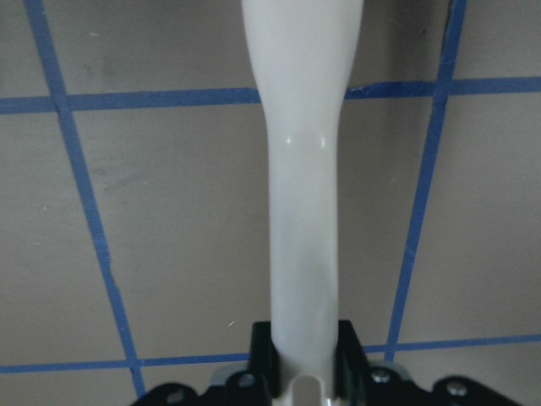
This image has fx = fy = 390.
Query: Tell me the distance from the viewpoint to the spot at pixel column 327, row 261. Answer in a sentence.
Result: It's 13.4 centimetres away.
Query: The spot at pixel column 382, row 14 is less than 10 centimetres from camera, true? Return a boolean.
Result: false
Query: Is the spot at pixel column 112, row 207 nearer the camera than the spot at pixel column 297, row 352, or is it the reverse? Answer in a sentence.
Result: The closer one is the spot at pixel column 297, row 352.
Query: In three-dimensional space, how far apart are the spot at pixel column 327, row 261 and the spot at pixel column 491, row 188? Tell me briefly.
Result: approx 20.5 centimetres
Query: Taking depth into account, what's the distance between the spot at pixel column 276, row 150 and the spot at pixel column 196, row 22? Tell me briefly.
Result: Somewhere around 13.0 centimetres.
